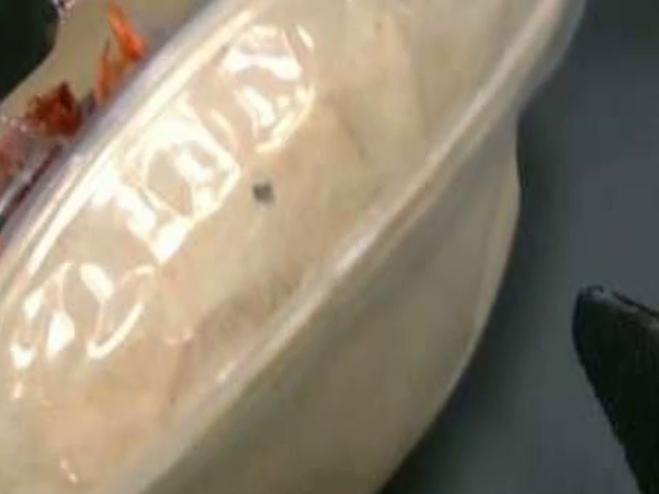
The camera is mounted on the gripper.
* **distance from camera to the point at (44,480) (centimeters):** 18.7
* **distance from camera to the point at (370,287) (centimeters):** 12.4
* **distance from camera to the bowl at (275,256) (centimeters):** 22.9
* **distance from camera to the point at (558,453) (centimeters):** 17.2
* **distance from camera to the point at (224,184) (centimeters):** 23.6
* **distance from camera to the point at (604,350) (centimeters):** 12.1
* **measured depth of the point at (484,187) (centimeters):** 15.3
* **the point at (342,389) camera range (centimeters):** 14.4
